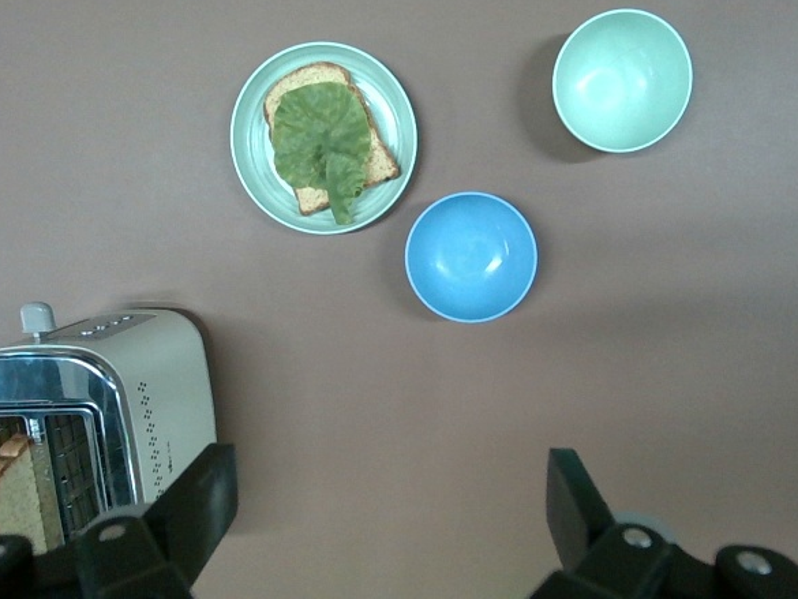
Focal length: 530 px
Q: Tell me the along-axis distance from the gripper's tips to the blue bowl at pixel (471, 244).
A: roughly 43.3 cm
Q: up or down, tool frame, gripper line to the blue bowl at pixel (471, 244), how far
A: 6.1 cm up
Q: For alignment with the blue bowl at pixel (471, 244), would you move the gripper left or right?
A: right
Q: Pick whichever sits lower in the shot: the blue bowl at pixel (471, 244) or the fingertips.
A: the fingertips
